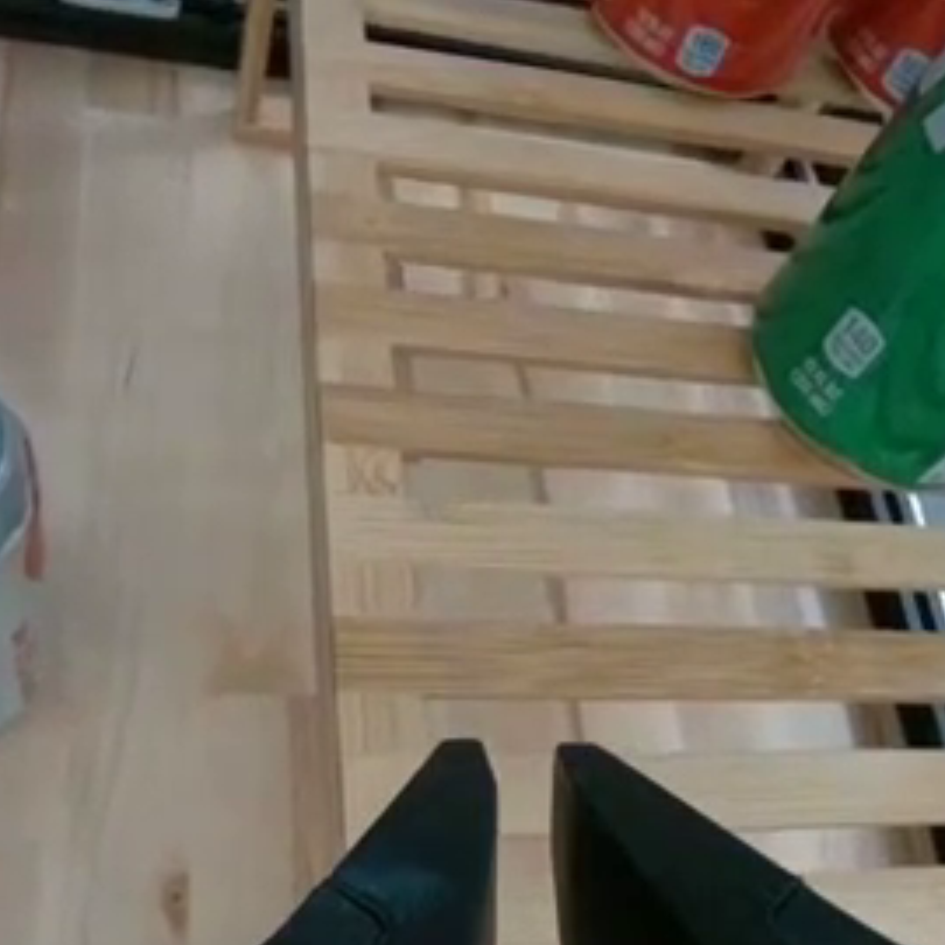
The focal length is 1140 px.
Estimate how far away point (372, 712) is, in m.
0.207
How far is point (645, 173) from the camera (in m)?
0.291
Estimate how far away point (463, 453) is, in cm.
23.7
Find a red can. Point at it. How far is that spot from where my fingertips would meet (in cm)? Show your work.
Where the fingertips would meet: at (547, 800), depth ≈ 10.9 cm
Red can: at (719, 40), depth ≈ 28.7 cm
Forward = object depth − fingertip depth = 28.7 − 10.9 = 17.8 cm
Right of the fingertips ≈ 6.1 cm
Down from the fingertips ≈ -16.2 cm
Straight-line distance = √(forward² + right² + down²) = √(17.8² + 6.1² + (-16.2)²) = 24.8 cm
